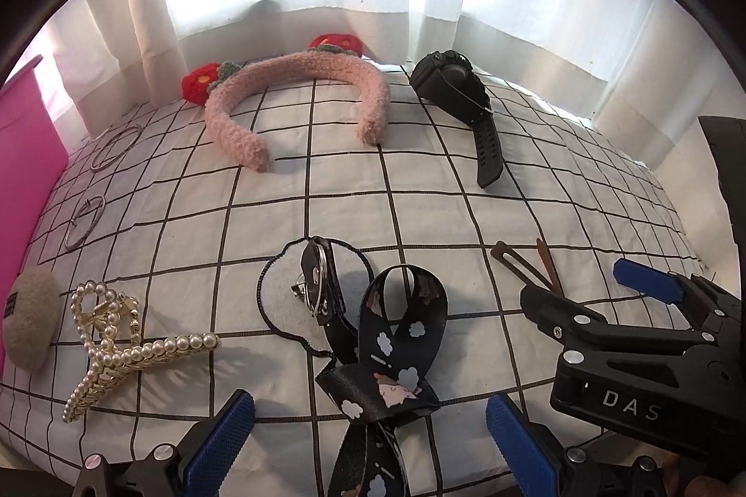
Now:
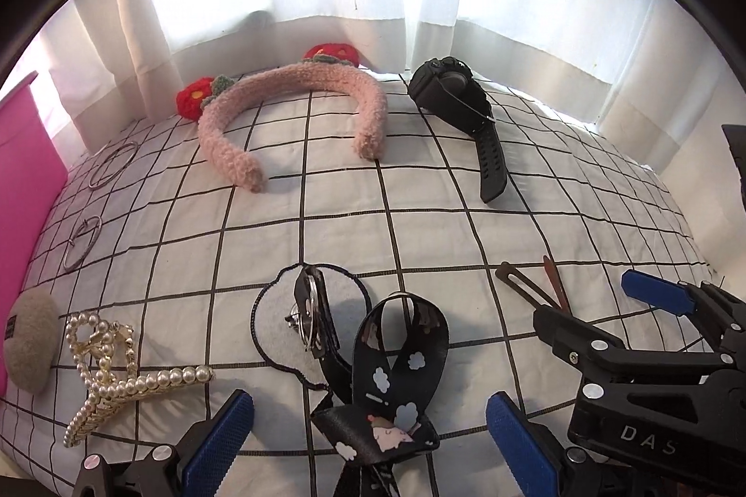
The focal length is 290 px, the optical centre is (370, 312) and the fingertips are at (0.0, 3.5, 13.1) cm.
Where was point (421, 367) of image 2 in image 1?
[422, 335]
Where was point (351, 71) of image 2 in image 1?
[355, 61]
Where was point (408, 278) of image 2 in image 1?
[409, 253]
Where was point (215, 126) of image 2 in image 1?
[221, 110]
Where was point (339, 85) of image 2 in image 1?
[342, 73]
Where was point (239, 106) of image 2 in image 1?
[245, 92]
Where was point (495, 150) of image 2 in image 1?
[492, 139]
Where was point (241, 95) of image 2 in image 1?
[247, 81]
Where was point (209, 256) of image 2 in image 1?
[216, 231]
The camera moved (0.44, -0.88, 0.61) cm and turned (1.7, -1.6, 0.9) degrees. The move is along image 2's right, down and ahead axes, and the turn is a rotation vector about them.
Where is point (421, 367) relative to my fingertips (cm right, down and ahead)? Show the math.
Match in image 1: (422, 335)
Lens distortion: small
Corrected for the turn = (422, 335) rotated by (-1.7, 1.6, -0.9) degrees = (431, 343)
Parallax in y = 343 - 367 = -24 px
Pixels from centre = 343 - 312 = 31 px
Depth = (focal length * move down - pixels from centre * move ahead) / parallax = (290 * (-0.88) - 31 * 0.61) / (-24) = (-255.2 - 18.91) / (-24) = -274.11 / (-24) = 11.4 cm
Right of the camera = (x - centre x) * depth / focal length = (421 - 370) * 11.4 / 290 = 2.0 cm
Down from the camera = (y - centre y) * depth / focal length = (367 - 312) * 11.4 / 290 = 2.2 cm
From the fingertips = (right, down, depth) - fingertips = (2.0, 2.2, 11.4) - (0.0, 3.5, 13.1) = (2.0, -1.3, -1.7) cm
Between the fingers? maybe
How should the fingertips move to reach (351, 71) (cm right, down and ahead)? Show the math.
Match in image 1: (355, 61)
Lens distortion: too large to triangulate
Depth by eye: about 17.6 cm
Right of the camera: about -1.6 cm
Down from the camera: about -19.8 cm
From the fingertips = (right, down, depth) - fingertips = (-1.6, -19.8, 17.6) - (0.0, 3.5, 13.1) = (-1.6, -23.3, 4.5) cm
Between the fingers? no
